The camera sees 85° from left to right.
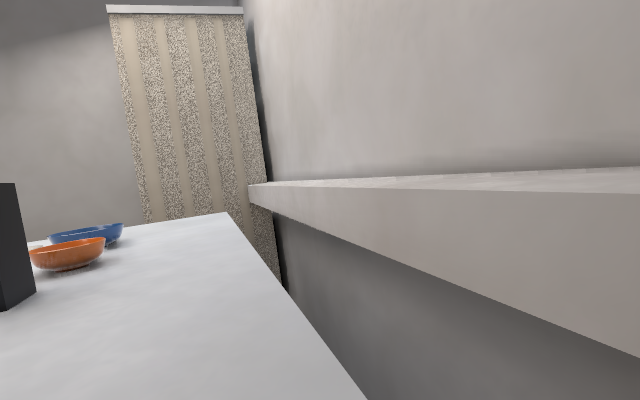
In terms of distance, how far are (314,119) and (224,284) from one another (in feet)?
2.91

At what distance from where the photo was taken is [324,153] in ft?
3.97

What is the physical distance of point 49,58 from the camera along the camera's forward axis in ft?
7.08

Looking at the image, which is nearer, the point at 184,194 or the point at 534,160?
the point at 534,160

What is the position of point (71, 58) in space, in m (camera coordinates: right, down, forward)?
(-1.554, -0.885, 2.194)

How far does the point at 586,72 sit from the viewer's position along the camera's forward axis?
0.37 metres

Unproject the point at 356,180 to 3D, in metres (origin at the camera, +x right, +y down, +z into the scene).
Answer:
(0.087, -0.046, 0.836)

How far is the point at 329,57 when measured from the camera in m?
1.04

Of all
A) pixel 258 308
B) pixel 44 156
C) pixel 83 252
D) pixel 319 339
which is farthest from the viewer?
pixel 44 156

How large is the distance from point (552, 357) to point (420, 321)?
324mm

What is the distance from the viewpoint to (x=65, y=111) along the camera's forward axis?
7.203 ft

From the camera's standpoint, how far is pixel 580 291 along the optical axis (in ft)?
0.79

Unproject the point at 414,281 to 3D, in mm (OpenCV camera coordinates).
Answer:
(208, 179, 772)

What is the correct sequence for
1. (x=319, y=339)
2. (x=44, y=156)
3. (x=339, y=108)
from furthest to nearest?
1. (x=44, y=156)
2. (x=339, y=108)
3. (x=319, y=339)

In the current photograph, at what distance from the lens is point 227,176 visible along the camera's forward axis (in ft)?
6.73

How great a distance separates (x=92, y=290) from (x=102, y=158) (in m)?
2.08

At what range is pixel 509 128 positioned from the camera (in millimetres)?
477

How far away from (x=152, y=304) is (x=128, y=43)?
190.3cm

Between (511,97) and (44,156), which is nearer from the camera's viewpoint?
(511,97)

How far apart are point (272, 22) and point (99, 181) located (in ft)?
5.05

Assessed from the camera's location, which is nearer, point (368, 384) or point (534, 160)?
point (534, 160)

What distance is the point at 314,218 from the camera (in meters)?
0.83

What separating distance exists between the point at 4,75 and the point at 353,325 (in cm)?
248.3
